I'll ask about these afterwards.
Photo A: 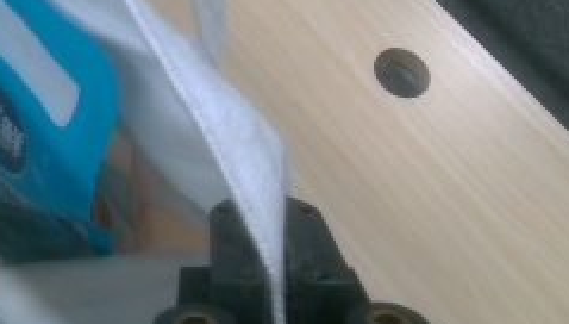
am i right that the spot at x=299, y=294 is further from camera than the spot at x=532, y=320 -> no
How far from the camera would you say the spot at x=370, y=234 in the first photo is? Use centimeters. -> It's roughly 41.9 centimeters from the lens.
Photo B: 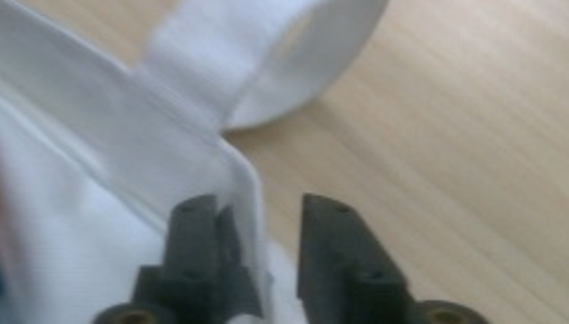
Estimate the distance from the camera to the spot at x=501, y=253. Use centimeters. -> Estimated at 22.2 centimeters.
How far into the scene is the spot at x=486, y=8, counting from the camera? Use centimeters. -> It's about 27.6 centimeters away.
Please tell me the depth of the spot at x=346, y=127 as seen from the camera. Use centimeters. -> Approximately 23.6 centimeters.
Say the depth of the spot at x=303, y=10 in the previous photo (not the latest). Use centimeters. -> I'd estimate 49.1 centimeters.
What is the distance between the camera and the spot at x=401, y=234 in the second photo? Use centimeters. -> Roughly 21.9 centimeters.
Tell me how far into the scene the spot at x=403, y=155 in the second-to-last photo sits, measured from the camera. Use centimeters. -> Somewhere near 45.5 centimeters.
